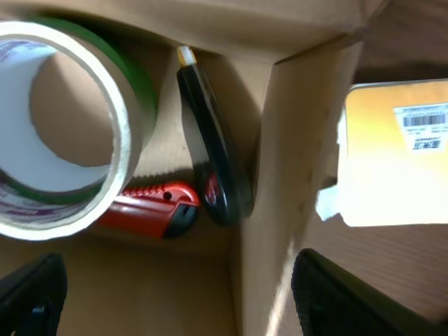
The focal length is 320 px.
### What translation, sideways and vertical only, points the jaws at the tape roll at 28,128?
1: 9.4 centimetres to the right / 0.4 centimetres up
2: 9.4 centimetres to the left / 0.4 centimetres up
2: 9.4 centimetres to the left / 0.4 centimetres up

### What's the planar correction from the current tool axis to the black pen at 205,149?
1.3 centimetres to the right / 0.7 centimetres up.

### Looking at the image, how far left or right of the fingertips is the yellow notepad at 413,158?
1: 12.8 centimetres to the left
2: 12.8 centimetres to the right
2: 12.8 centimetres to the right

### In gripper-forward terms, how far away is the tape roll at 28,128 from the tips?
1: 11.5 centimetres
2: 2.5 centimetres
3: 5.4 centimetres
1: 11.5 centimetres

### From the fingertips, how far forward (along the gripper axis) is the black pen at 205,149?
1: 7.8 centimetres
2: 5.1 centimetres
3: 11.8 centimetres
4: 17.9 centimetres
1: 7.8 centimetres

